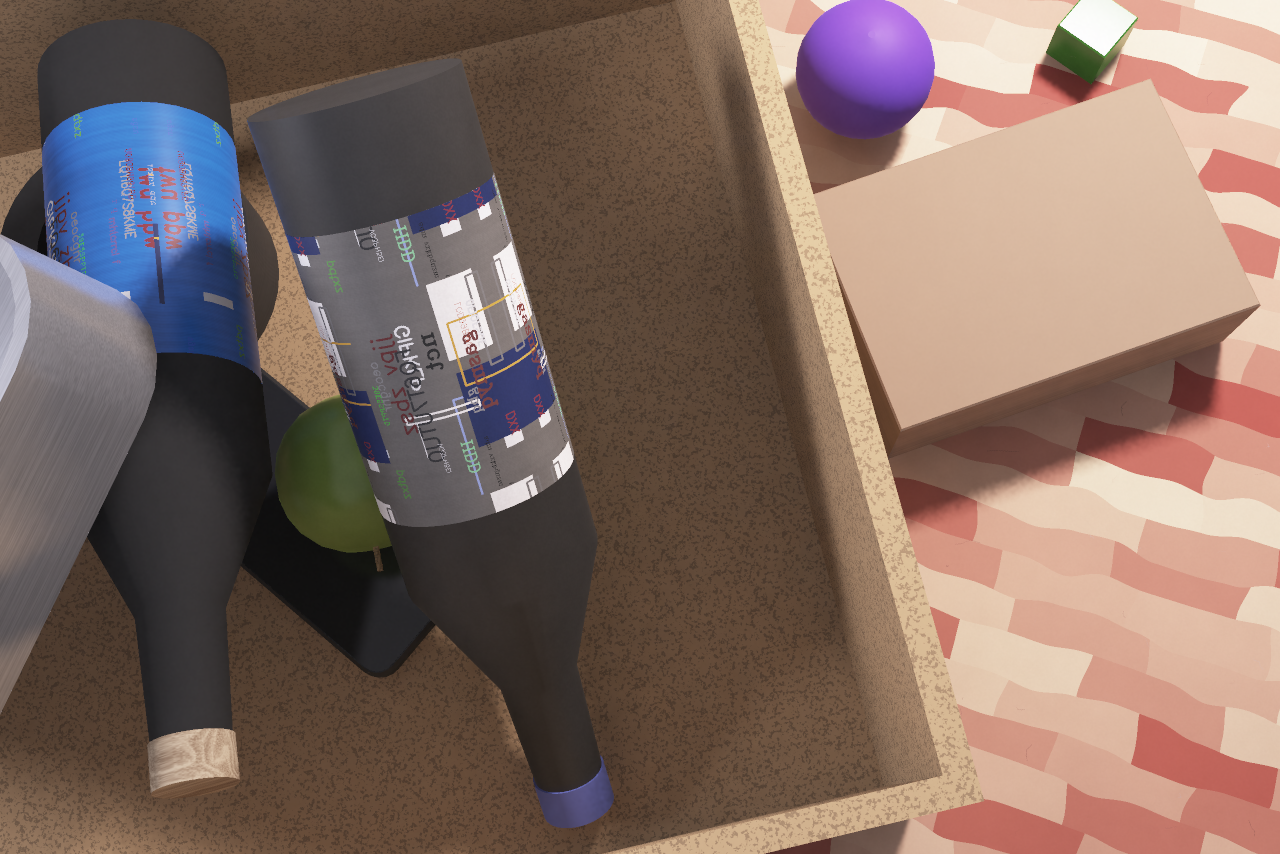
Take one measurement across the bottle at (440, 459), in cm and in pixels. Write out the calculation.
True size: about 7.4 cm
Opposite edges: (369, 480), (565, 424)
Size in the image = sqrt((565 - 369)^2 + (480 - 424)^2) = 204 px
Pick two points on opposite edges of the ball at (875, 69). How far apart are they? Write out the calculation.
True size: about 6.1 cm
Opposite edges: (796, 69), (934, 69)
Size in the image = 934 - 796 = 138 px
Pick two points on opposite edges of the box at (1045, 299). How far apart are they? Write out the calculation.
True size: about 11.7 cm
Opposite edges: (988, 135), (1077, 391)
Size in the image = sqrt((1077 - 988)^2 + (391 - 135)^2) = 271 px
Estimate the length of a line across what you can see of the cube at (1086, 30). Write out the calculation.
True size: about 2.9 cm
Opposite edges: (1065, 16), (1116, 52)
Size in the image = sqrt((1116 - 1065)^2 + (52 - 16)^2) = 62 px
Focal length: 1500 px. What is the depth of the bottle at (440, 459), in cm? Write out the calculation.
Distance from the camera = focal length * true size / size in the image = 1500 * 7.4 / 204 = 54.4 cm
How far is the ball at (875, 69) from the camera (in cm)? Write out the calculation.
Distance from the camera = focal length * true size / size in the image = 1500 * 6.1 / 138 = 66.3 cm
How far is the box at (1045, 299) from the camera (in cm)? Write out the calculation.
Distance from the camera = focal length * true size / size in the image = 1500 * 11.7 / 271 = 64.8 cm
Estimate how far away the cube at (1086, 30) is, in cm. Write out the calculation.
Distance from the camera = focal length * true size / size in the image = 1500 * 2.9 / 62 = 70.2 cm
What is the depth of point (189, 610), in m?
0.532
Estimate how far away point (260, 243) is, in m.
0.673
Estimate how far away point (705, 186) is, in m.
0.701
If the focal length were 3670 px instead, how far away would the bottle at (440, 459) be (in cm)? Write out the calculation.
Distance from the camera = focal length * true size / size in the image = 3670 * 7.4 / 204 = 133.1 cm
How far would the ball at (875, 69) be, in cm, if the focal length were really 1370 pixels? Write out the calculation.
Distance from the camera = focal length * true size / size in the image = 1370 * 6.1 / 138 = 60.6 cm
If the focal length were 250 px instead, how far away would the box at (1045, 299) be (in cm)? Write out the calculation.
Distance from the camera = focal length * true size / size in the image = 250 * 11.7 / 271 = 10.8 cm
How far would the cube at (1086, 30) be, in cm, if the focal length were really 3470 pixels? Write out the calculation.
Distance from the camera = focal length * true size / size in the image = 3470 * 2.9 / 62 = 162.3 cm
